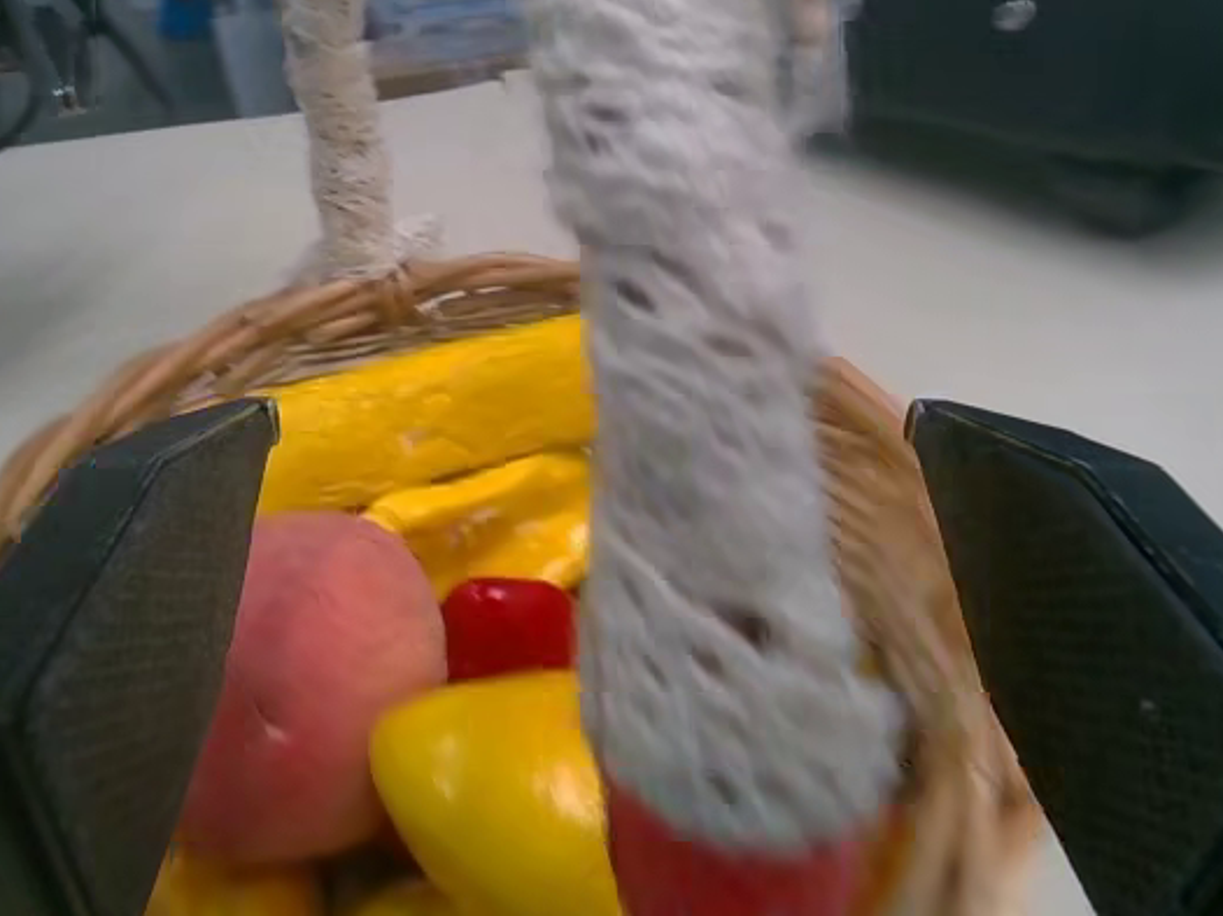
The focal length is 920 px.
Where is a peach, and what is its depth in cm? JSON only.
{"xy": [338, 635], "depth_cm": 15.9}
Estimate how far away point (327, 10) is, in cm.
19.7
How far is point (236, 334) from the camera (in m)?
0.220
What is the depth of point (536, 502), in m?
0.231
